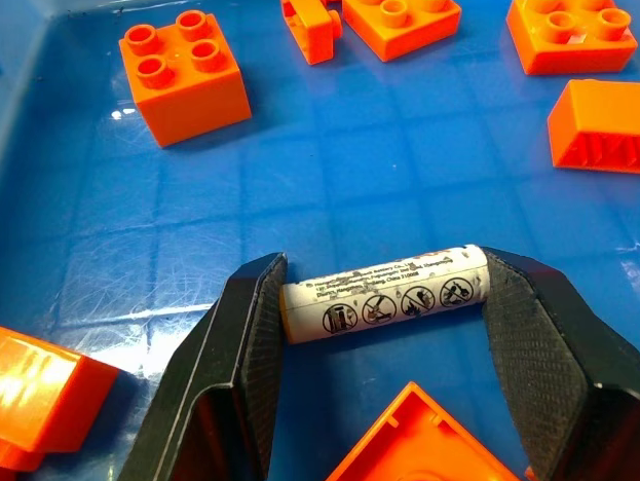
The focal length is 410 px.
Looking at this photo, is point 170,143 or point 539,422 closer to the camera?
point 539,422

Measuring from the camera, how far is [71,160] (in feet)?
0.42

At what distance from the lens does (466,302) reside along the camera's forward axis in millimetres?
97

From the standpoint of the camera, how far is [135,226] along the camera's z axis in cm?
11.7

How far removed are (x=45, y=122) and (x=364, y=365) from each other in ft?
0.43

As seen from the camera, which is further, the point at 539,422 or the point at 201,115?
the point at 201,115

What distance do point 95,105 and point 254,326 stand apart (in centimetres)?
11.4

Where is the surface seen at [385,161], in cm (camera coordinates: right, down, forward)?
(2.0, -2.4, 12.5)

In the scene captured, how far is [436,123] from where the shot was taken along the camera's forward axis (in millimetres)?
132

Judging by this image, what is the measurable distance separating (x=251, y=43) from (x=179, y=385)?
132mm

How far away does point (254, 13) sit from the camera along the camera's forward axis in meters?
0.16

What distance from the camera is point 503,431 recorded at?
0.09 meters

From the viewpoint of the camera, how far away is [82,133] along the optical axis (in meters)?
0.13

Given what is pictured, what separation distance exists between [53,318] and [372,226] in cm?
8.8

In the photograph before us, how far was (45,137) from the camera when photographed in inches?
5.21

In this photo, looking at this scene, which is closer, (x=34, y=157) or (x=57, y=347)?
(x=57, y=347)

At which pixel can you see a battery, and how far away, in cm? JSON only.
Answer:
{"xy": [382, 296], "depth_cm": 9.4}

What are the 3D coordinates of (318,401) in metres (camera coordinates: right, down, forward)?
(0.000, 0.037, 0.094)
